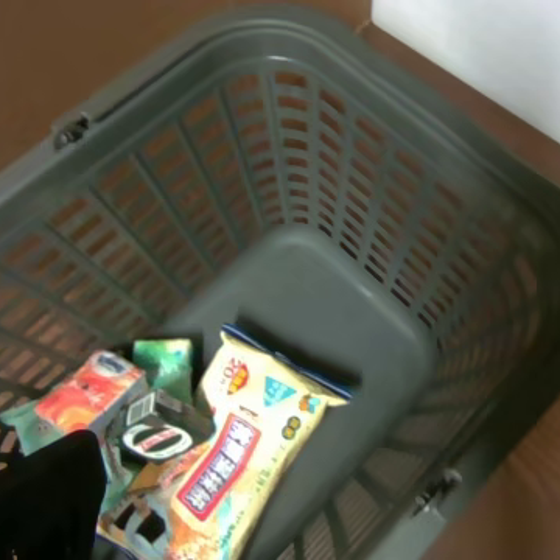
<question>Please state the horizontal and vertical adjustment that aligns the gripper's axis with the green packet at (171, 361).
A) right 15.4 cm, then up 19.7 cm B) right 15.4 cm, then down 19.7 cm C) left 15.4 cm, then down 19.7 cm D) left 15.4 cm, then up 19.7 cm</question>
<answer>C) left 15.4 cm, then down 19.7 cm</answer>
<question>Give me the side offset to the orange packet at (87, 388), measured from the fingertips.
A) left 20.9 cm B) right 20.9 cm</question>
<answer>A) left 20.9 cm</answer>
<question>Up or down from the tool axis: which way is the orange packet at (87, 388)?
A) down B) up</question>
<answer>A) down</answer>
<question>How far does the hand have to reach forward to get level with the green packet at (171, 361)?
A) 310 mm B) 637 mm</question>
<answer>A) 310 mm</answer>
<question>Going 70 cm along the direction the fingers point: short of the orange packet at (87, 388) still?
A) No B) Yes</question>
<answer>A) No</answer>
